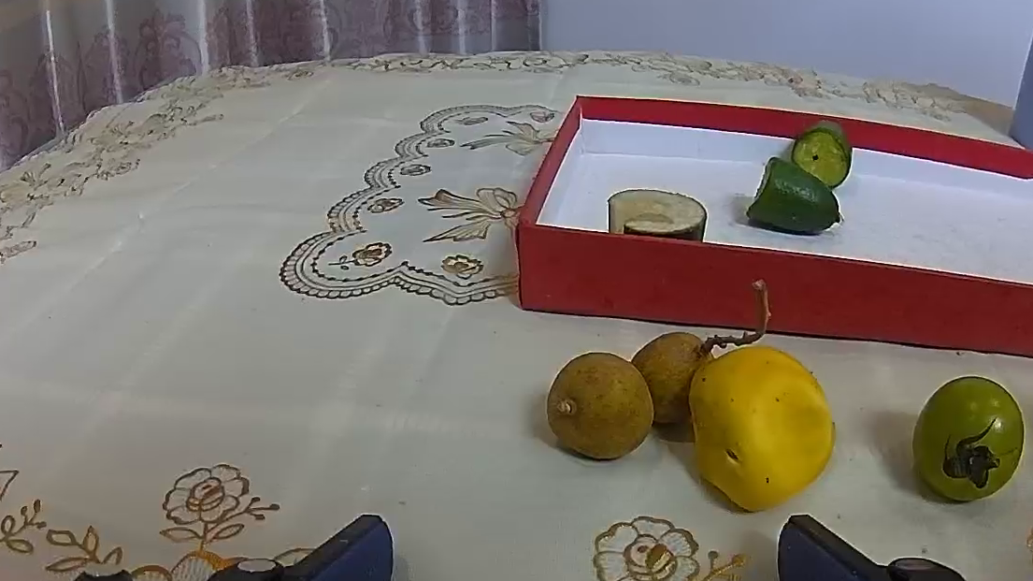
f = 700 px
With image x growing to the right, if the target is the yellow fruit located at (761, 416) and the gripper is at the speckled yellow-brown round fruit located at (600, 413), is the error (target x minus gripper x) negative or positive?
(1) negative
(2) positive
(2) positive
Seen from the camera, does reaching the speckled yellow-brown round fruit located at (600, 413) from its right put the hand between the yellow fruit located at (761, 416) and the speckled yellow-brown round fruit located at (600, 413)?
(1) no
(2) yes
(2) yes
